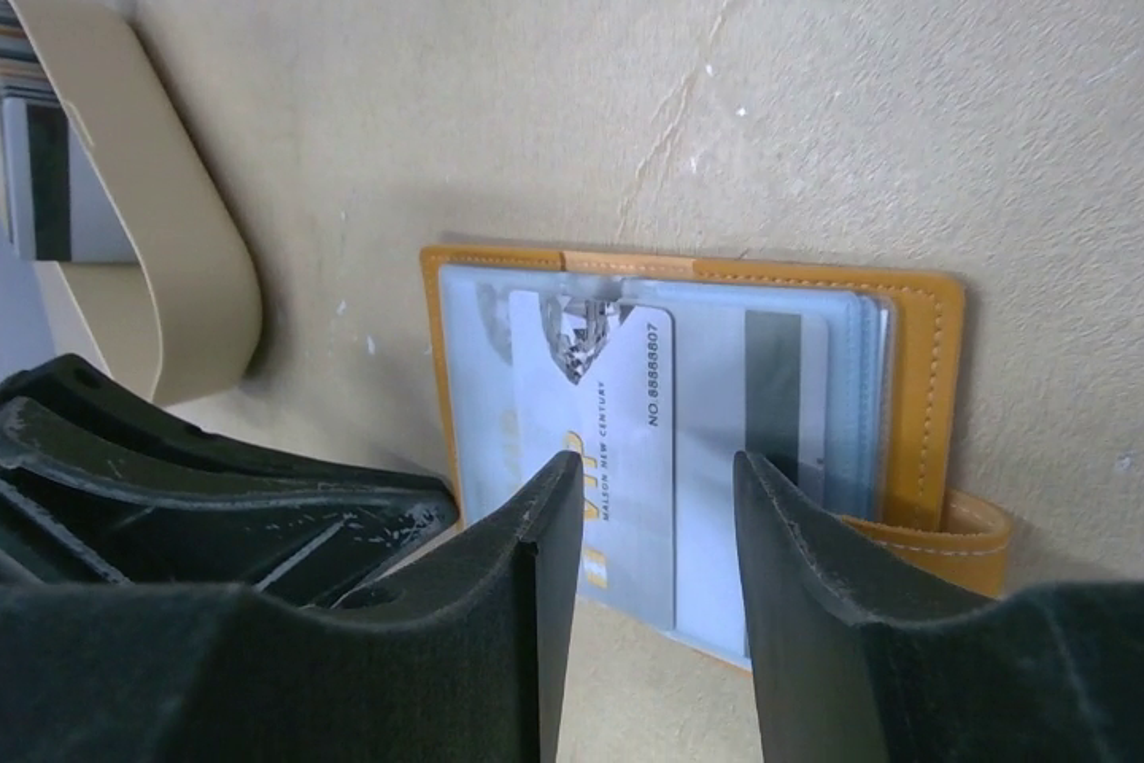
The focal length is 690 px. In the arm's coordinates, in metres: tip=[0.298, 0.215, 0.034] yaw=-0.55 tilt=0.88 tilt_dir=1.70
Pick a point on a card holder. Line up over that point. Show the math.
Card holder: at (944, 528)
Spot straight below the gripper: (699, 444)
Error right in the picture: about 0.054 m
Error up in the picture: about -0.009 m
Picture right, in the arm's axes = (cos(yaw), sin(yaw)) = (cos(-0.55), sin(-0.55)) = (0.853, -0.523)
Picture up, in the arm's axes = (-sin(yaw), cos(yaw)) = (0.523, 0.853)
Move = error right * picture right + error up * picture up = 0.054 * (0.853, -0.523) + (-0.009) * (0.523, 0.853) = (0.041, -0.036) m
Goal = tip + move = (0.298, 0.215) + (0.041, -0.036) = (0.339, 0.179) m
Distance to move = sqrt(0.041^2 + (-0.036)^2) = 0.055 m
Lined up before the move (within 0.02 m)? 0.055 >= 0.02, so no
